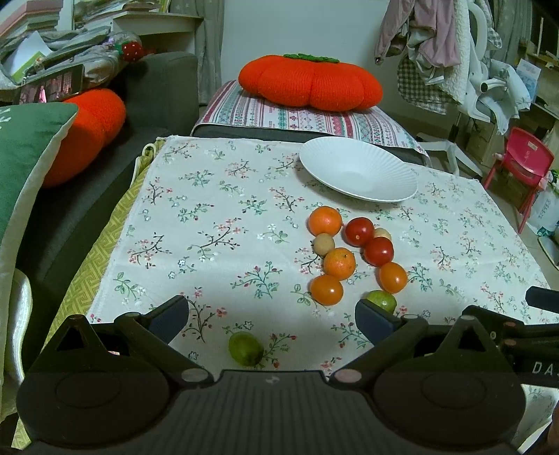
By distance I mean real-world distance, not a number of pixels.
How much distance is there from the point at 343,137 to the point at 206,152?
0.29 m

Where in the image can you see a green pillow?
(28, 168)

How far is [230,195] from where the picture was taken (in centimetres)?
38.6

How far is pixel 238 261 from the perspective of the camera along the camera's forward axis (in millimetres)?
298

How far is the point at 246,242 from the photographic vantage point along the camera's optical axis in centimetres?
32.2

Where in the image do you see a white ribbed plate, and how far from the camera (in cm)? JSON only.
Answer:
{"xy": [358, 173], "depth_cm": 46.2}

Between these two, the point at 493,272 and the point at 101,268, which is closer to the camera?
the point at 101,268

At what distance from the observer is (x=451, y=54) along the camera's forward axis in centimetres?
68.0

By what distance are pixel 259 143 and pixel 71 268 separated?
1.315 ft

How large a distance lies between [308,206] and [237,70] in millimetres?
1828

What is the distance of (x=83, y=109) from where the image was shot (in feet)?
0.97

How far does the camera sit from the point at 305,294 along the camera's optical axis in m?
0.27

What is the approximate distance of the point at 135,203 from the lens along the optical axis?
0.34 m

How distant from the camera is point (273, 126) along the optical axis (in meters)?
0.51

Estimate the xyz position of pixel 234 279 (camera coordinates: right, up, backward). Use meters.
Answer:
(-0.040, -0.043, -0.281)

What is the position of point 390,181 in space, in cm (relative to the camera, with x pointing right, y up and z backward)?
(21.2, 10.5, -42.7)

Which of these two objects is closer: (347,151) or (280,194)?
(280,194)

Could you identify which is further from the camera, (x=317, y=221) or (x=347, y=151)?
(x=347, y=151)

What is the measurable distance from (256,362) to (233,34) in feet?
6.84
